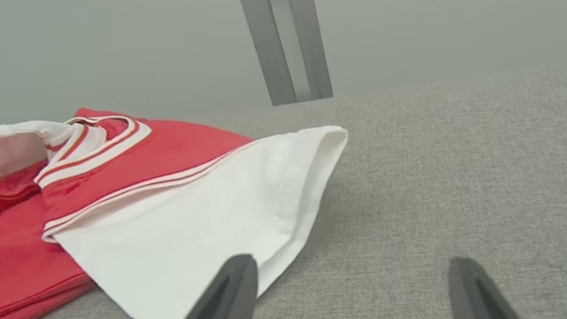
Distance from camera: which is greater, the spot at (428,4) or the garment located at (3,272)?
the spot at (428,4)
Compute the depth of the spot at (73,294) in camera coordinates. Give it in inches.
9.7 in
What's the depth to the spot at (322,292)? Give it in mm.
211 mm
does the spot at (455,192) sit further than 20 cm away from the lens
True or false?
true
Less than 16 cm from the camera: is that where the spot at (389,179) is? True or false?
false
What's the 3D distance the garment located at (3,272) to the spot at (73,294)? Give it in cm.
4.7 cm
